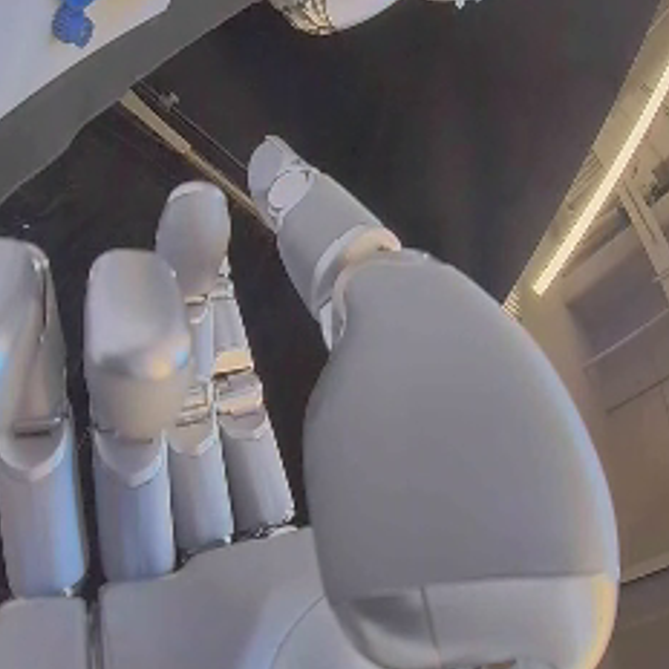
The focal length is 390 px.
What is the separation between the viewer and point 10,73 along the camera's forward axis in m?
0.154

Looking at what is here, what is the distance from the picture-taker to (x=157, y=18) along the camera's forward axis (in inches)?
11.42

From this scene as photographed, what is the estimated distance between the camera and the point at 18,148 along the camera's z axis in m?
0.195

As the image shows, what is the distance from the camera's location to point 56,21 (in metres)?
0.161

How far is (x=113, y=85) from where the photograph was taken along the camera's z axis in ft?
0.900
